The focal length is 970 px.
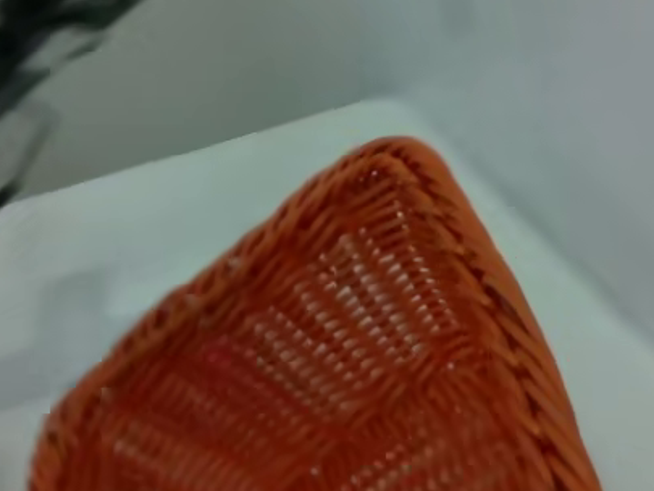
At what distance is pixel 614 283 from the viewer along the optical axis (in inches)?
23.59

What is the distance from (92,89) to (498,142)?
44.6 cm

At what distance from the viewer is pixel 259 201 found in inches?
32.22

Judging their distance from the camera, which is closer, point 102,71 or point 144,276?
point 144,276

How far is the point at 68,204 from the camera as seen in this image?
0.871 meters

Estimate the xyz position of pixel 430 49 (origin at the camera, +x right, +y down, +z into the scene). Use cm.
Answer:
(8.2, -15.6, 77.1)

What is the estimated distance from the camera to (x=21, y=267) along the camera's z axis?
802 mm

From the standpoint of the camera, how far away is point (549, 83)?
0.592 metres

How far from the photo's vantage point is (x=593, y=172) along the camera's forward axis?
0.576 m

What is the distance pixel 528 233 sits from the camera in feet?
2.264

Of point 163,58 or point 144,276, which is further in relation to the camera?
point 163,58

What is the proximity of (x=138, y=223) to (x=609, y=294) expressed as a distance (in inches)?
15.70

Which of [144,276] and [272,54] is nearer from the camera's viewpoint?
[144,276]

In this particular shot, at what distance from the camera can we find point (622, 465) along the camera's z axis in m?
0.505

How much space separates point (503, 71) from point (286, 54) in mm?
389

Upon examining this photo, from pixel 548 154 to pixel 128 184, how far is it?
0.407 metres

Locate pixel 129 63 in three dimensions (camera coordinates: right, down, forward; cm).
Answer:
(-19.2, -17.7, 96.5)

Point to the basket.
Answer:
(330, 444)
